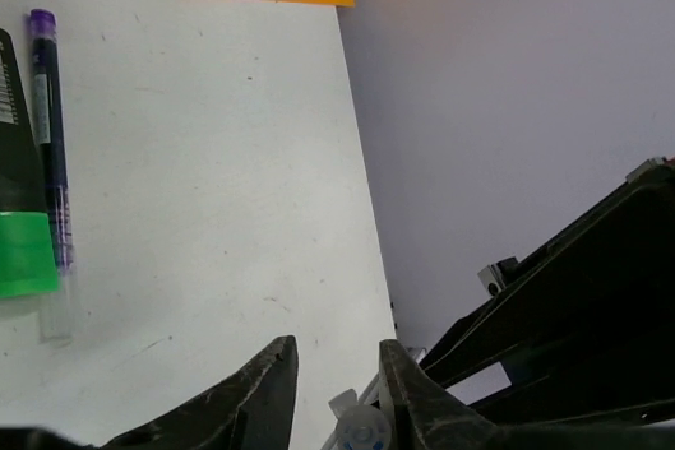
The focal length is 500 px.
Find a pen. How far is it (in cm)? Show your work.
Pixel: (59, 316)
Opposite edges: (47, 10), (59, 337)
Size in pixels = sqrt((59 - 47)**2 + (337 - 10)**2) = 327 px
Physical size ~ 14.3 cm
Depth = focal length * physical size / size in pixels = 500 * 14.3 / 327 = 21.9 cm
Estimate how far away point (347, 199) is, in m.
0.506
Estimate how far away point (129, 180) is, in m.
0.260
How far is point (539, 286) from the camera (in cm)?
15.2
